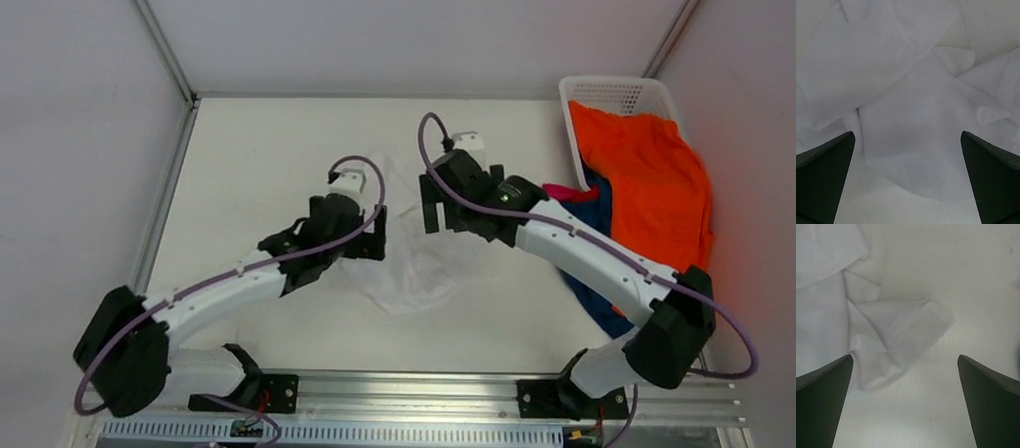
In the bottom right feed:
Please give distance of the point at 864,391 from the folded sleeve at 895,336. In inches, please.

approx. 4.6 inches

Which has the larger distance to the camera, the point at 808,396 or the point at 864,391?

the point at 864,391

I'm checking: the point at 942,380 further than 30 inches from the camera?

no

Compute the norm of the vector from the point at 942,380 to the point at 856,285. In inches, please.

approx. 9.0 inches

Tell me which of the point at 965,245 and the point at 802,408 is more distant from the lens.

the point at 965,245

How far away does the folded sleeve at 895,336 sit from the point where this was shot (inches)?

approx. 12.7 inches

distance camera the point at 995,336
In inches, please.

approx. 13.3 inches

